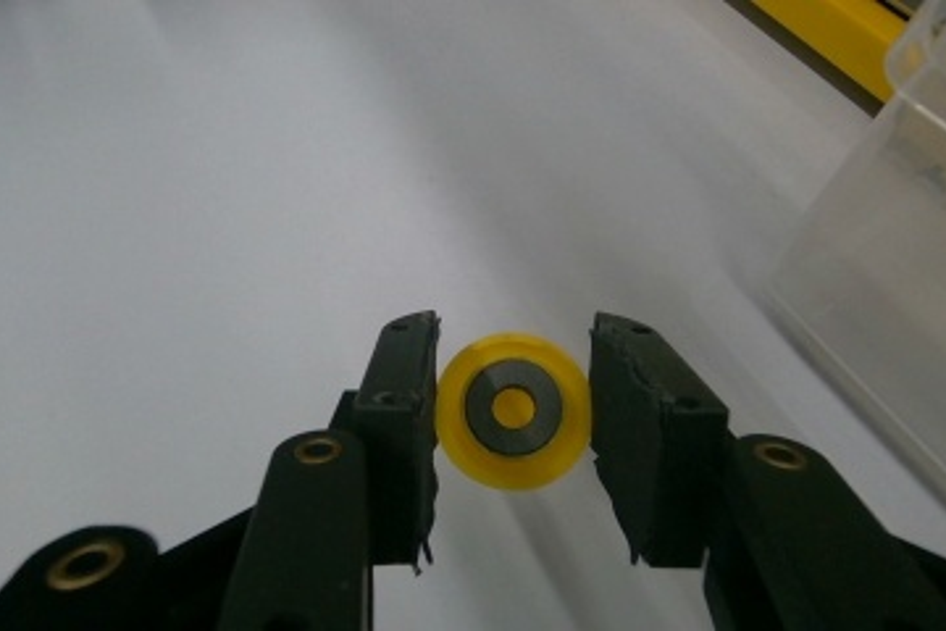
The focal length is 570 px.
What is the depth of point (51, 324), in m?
0.169
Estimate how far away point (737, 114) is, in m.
0.182
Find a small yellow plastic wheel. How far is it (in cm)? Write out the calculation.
Position in the image: (513, 414)
Edges: (513, 335), (513, 487)
Apparent size = 487 − 335 = 152 px
Actual size ≈ 2.3 cm
Distance = focal length × actual size / apparent size = 570 × 2.3 / 152 = 8.6 cm
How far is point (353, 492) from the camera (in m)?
0.062
